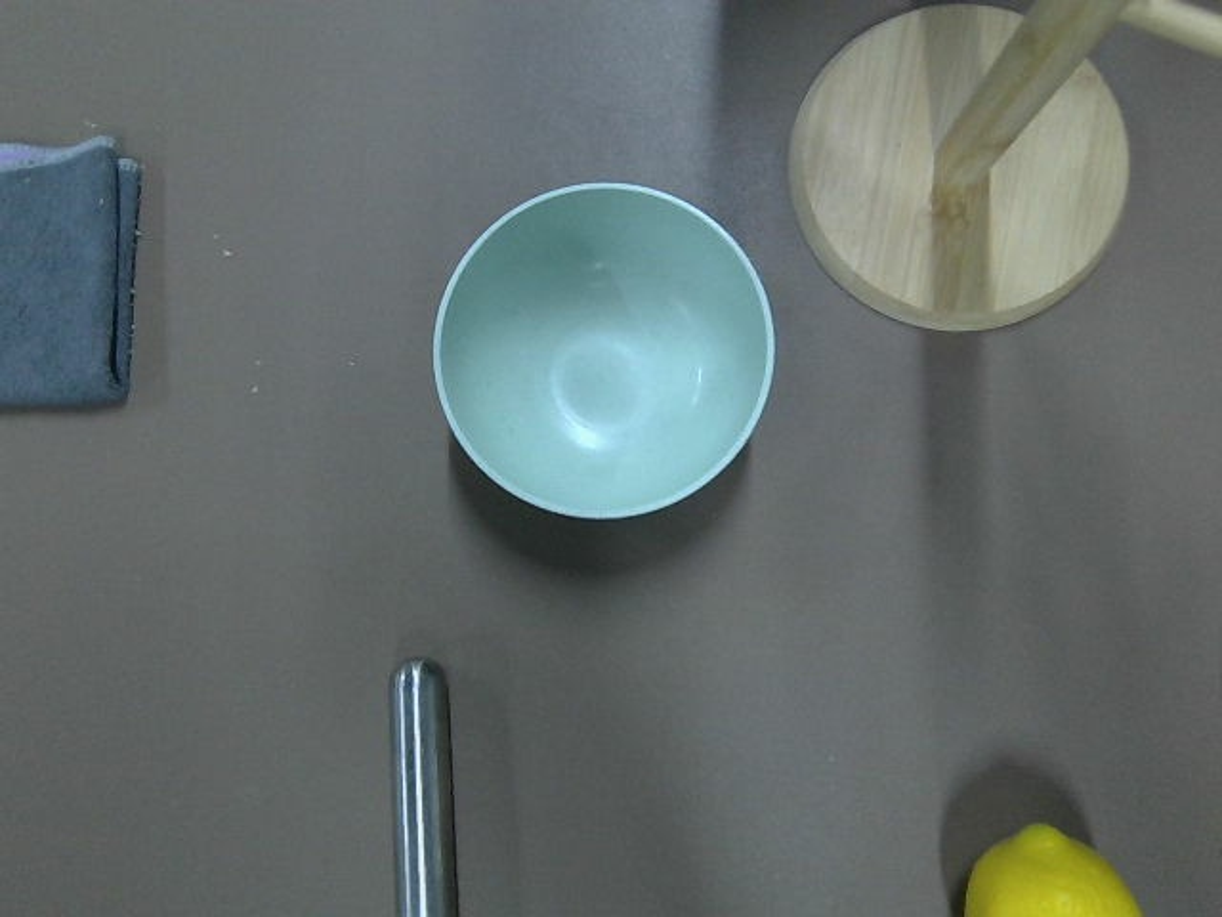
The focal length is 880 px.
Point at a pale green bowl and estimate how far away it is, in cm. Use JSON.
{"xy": [604, 344], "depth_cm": 39.8}
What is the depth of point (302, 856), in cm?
38.6
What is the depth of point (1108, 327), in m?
0.39
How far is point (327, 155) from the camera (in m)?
0.42
